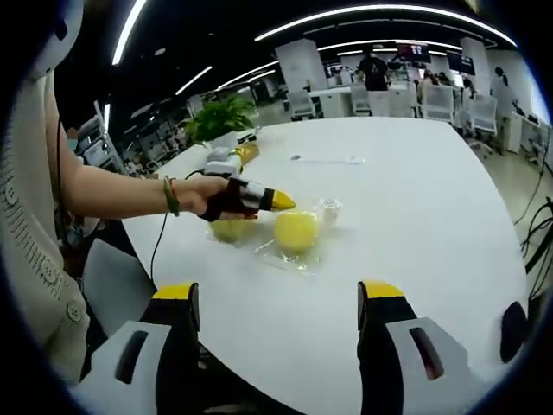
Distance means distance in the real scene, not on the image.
How far is pixel 187,181 located from pixel 299,50? -> 5870 mm
What distance is there between pixel 145,159 and pixel 294,64? -> 5287 mm
What distance separates pixel 299,50 from the camera? -> 3930 mm
Distance, pixel 402,128 to pixel 203,178? -> 828 mm
Please tell me the depth of pixel 402,128 as seen from the camera. -> 634 mm
Give the depth of pixel 145,159 relative to the camera. -> 4374 mm
